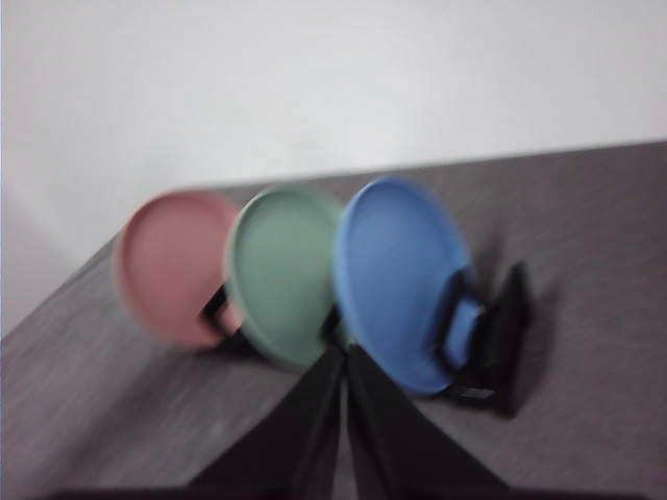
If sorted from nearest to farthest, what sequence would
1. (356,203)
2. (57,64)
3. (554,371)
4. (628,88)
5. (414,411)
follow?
(414,411) < (356,203) < (554,371) < (628,88) < (57,64)

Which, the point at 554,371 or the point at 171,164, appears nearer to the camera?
the point at 554,371

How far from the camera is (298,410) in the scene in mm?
88

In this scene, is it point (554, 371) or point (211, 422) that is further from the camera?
point (211, 422)

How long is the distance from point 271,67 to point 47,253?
1.150 meters

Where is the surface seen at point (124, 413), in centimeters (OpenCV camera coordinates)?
(-26.6, 20.2, 57.9)

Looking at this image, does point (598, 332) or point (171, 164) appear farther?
point (171, 164)

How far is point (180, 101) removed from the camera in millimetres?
925

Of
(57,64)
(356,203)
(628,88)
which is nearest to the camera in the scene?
(356,203)

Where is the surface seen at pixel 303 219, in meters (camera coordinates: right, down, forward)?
(-0.042, -0.033, 0.523)

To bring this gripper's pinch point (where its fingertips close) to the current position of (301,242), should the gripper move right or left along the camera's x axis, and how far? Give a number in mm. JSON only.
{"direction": "left", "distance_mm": 45}

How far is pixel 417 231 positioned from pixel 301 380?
0.386m

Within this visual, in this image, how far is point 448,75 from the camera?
686 millimetres

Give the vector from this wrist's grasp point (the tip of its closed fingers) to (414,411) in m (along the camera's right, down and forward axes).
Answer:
(0.012, 0.001, -0.036)

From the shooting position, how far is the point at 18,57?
40.23 inches

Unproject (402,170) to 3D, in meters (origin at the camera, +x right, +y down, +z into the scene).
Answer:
(0.105, -0.135, 0.808)

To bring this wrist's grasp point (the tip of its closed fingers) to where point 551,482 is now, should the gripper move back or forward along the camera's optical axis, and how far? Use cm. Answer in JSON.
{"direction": "forward", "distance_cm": 23.5}

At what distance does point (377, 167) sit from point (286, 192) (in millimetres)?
375

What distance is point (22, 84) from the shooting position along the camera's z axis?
1080 mm

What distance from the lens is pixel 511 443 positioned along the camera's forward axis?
0.391m

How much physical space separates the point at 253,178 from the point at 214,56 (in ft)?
0.843

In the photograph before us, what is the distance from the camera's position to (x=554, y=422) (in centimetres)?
39.2

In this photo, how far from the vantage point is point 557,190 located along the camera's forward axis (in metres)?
0.621

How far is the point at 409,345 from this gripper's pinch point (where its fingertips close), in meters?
0.323

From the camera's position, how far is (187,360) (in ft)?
2.015

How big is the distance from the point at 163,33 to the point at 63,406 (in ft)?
2.053

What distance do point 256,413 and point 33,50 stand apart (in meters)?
0.946
